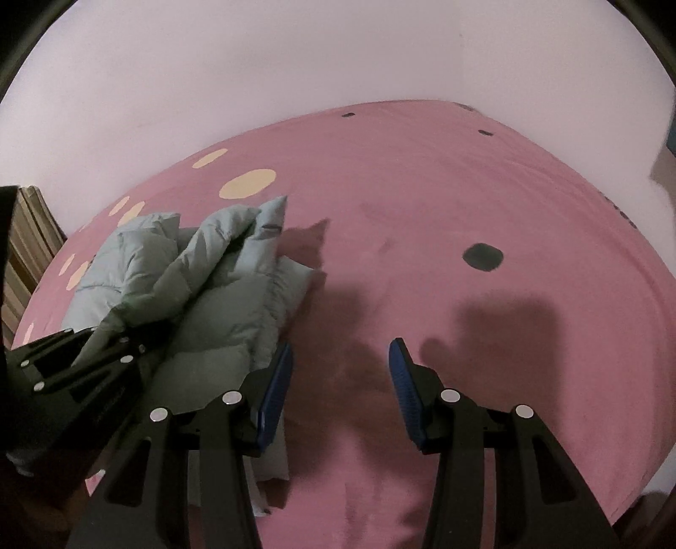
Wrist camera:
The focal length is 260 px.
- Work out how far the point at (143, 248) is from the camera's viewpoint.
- 13.4 cm.
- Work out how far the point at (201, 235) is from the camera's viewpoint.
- 17.1 cm.
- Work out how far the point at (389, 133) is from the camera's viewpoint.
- 44.9 cm.
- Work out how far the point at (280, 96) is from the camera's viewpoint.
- 61.0 cm.
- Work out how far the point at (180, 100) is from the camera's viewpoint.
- 53.8 cm.
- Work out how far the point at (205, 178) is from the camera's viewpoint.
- 48.2 cm.
